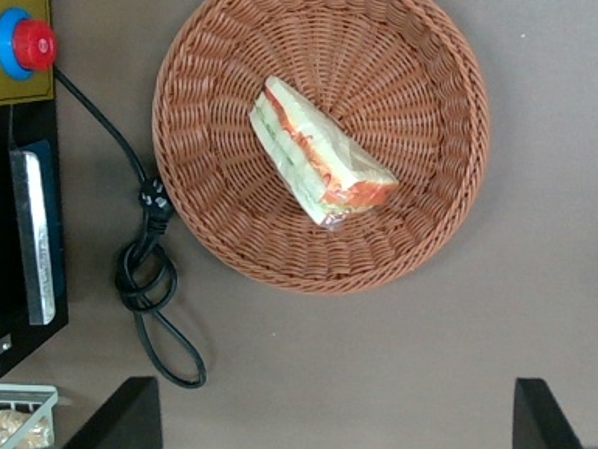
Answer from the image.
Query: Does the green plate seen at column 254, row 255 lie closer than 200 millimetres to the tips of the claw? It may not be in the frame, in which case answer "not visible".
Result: not visible
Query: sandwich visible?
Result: Yes
